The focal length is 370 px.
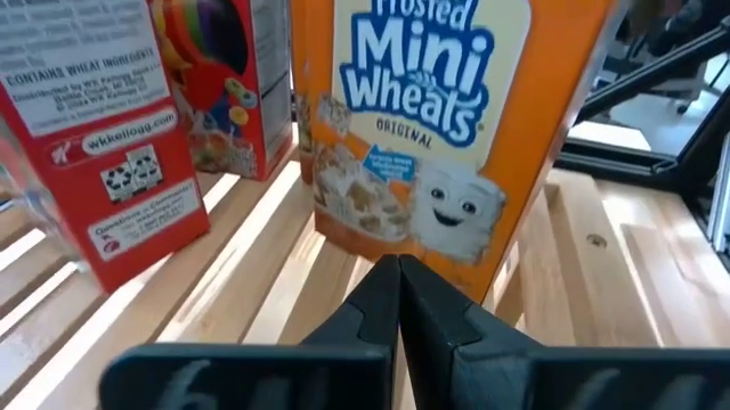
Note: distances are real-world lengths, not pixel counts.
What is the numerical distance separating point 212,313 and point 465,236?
0.089m

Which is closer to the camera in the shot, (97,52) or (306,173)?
(97,52)

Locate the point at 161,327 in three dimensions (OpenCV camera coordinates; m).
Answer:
(-0.067, 0.039, 0.120)

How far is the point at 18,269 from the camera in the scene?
0.440ft

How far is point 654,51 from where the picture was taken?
1.631m

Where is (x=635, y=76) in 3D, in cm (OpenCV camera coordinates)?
(31.2, -15.2, 42.4)

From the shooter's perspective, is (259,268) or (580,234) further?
(580,234)

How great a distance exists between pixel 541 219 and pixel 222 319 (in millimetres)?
146

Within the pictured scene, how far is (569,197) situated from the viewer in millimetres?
191

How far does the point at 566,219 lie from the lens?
178 mm

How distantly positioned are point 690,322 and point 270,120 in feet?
1.322

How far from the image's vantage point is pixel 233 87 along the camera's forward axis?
0.153 meters

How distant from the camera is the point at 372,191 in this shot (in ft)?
0.419

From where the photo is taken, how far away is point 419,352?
0.078 m

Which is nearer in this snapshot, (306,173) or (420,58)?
(420,58)

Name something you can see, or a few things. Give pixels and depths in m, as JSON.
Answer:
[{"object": "shelf slats", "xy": [275, 268], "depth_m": 0.143}]

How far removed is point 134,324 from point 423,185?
10.4cm

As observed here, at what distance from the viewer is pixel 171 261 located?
14.0 centimetres
